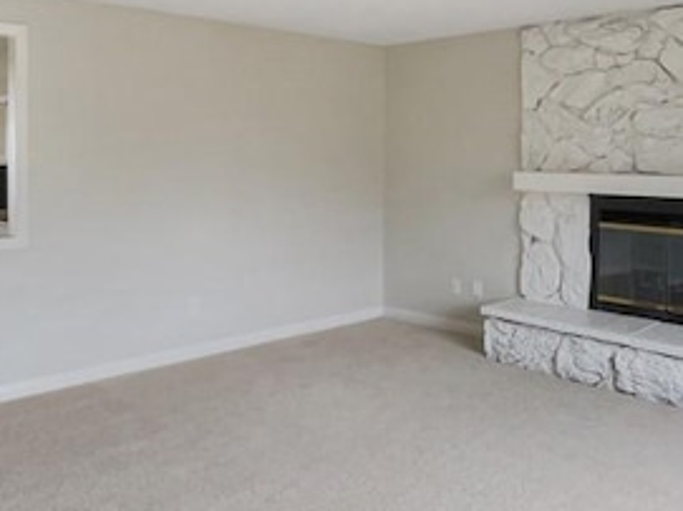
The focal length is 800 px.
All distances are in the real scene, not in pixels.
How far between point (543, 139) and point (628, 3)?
3.50ft

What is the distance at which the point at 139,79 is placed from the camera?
5102 millimetres

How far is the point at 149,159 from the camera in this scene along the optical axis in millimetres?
5194

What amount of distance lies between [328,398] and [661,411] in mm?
1816

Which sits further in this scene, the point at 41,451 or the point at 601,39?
the point at 601,39

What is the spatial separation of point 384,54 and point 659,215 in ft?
8.77

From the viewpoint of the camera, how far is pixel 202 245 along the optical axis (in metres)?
5.57

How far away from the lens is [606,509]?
128 inches

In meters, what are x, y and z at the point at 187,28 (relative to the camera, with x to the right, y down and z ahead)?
(-1.05, -1.51, 5.37)

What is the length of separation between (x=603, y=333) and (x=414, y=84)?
2.72m

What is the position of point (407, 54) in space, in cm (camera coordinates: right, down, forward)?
(50, -163, 672)

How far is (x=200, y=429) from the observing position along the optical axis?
4041 mm

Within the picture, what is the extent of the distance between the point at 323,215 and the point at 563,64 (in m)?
2.06

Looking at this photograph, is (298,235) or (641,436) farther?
(298,235)

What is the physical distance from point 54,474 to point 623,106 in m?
4.15

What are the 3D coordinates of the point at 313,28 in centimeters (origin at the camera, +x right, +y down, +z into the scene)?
(-22, -163, 591)

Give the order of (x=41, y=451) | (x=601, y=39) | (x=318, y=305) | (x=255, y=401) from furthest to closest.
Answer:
(x=318, y=305), (x=601, y=39), (x=255, y=401), (x=41, y=451)

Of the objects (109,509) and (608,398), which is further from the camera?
(608,398)

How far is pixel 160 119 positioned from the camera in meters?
5.24

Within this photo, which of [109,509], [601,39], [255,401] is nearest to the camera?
[109,509]

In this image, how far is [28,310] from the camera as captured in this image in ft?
15.0

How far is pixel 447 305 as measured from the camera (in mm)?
6527

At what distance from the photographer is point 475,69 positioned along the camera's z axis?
6248 millimetres
